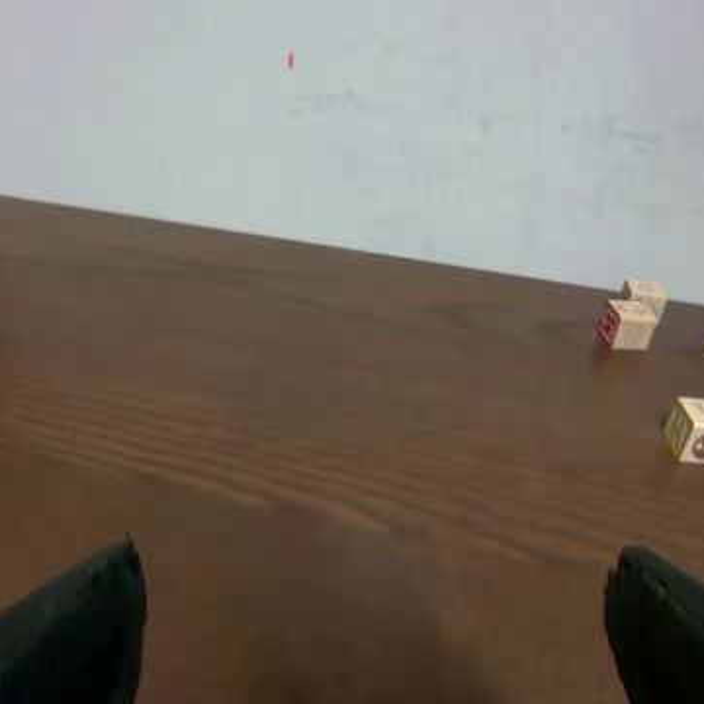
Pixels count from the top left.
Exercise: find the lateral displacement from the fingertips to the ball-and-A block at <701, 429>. right: 7.5 inches
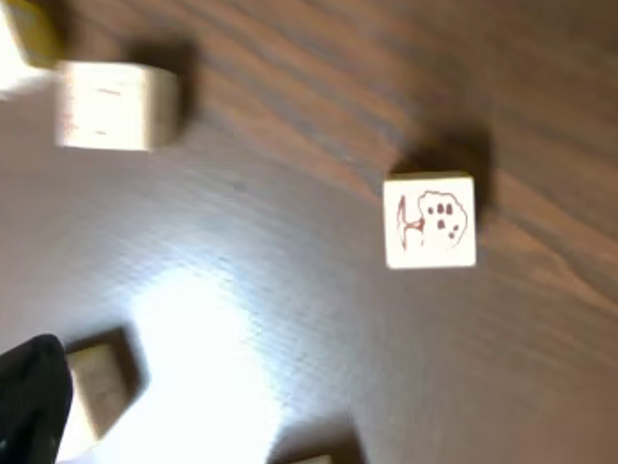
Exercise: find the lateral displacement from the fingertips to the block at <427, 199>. right: 1.1 inches
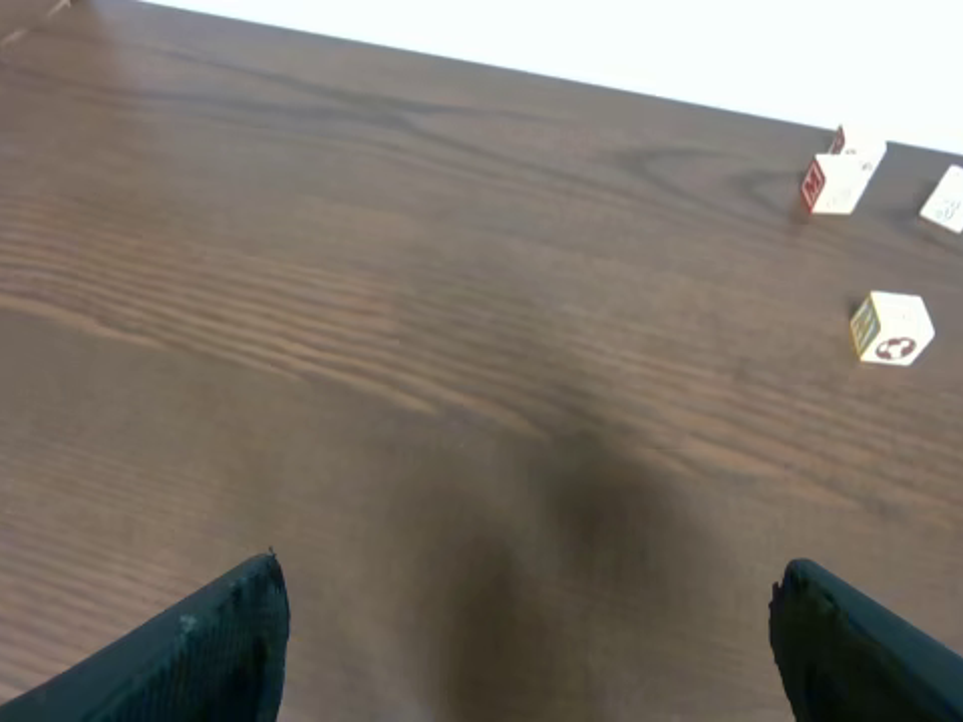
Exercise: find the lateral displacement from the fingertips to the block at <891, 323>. right: 7.9 inches
